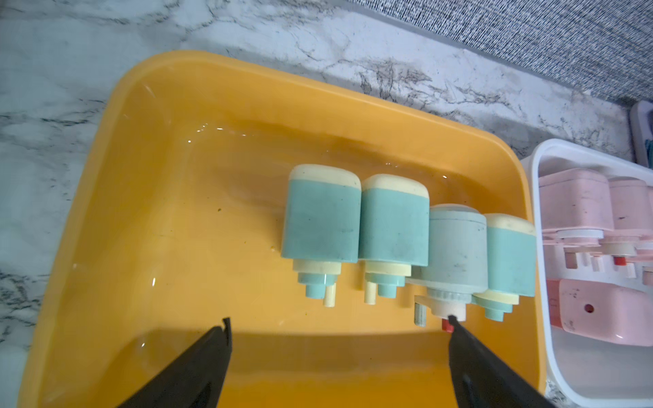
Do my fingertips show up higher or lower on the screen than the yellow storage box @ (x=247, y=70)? Lower.
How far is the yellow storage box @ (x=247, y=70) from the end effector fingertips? 17.6 centimetres.
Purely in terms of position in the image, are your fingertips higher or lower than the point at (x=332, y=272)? Lower.
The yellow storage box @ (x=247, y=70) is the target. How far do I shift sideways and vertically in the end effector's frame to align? Left by 6.4 centimetres, up by 9.7 centimetres.
